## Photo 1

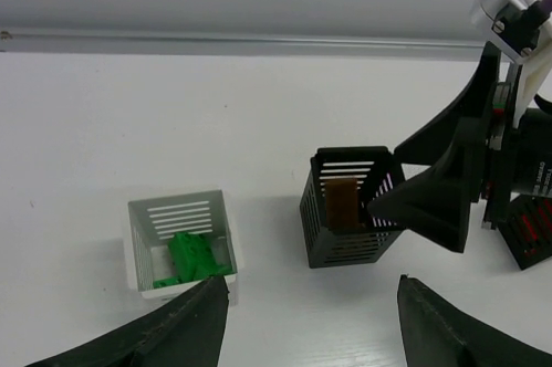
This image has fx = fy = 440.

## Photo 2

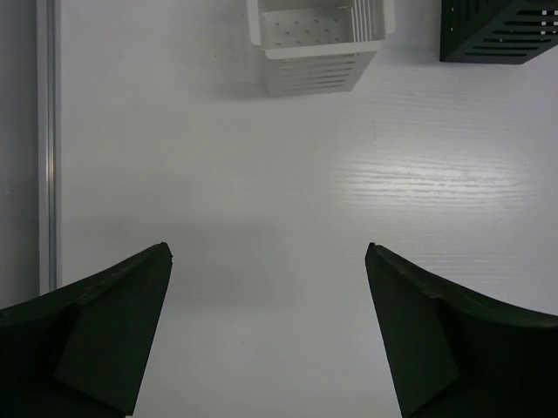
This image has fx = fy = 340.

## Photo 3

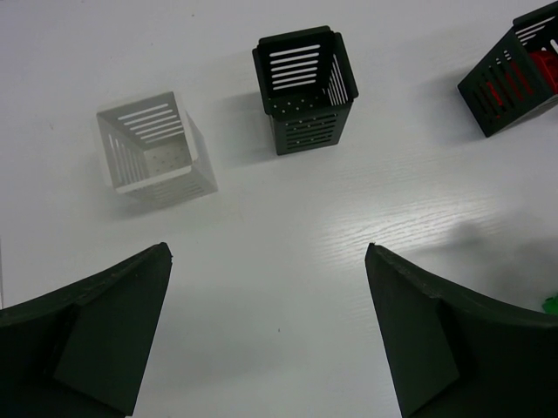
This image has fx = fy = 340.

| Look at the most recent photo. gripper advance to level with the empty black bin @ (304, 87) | 29.2 cm |
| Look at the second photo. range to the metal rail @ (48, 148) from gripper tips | 27.4 cm |
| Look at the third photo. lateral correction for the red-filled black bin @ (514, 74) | right |
